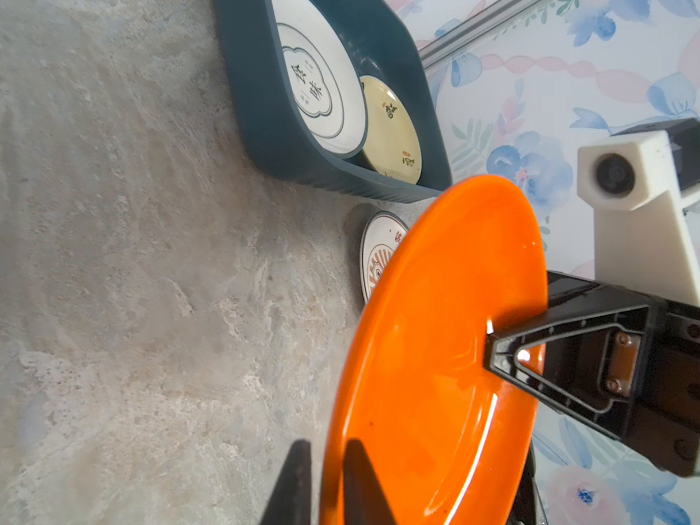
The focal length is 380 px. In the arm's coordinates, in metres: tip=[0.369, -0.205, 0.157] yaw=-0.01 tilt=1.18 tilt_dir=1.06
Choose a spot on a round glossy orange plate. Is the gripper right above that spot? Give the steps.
Round glossy orange plate: at (442, 422)
Going straight down, the gripper lands at: (87, 460)
Gap right in the picture ≈ 0.083 m
Gap up in the picture ≈ 0.012 m
Picture right, in the arm's axes = (cos(yaw), sin(yaw)) = (cos(-0.01), sin(-0.01)) = (1.000, -0.010)
Picture up, in the arm's axes = (-sin(yaw), cos(yaw)) = (0.010, 1.000)
Move = gap right × picture right + gap up × picture up = 0.083 × (1.000, -0.010) + 0.012 × (0.010, 1.000) = (0.083, 0.011) m
Goal = tip + move = (0.369, -0.205) + (0.083, 0.011) = (0.452, -0.194) m
Distance to move = √(0.083² + 0.011²) = 0.084 m
Lined up (within 0.02 m)? 0.084 ≥ 0.02, so no
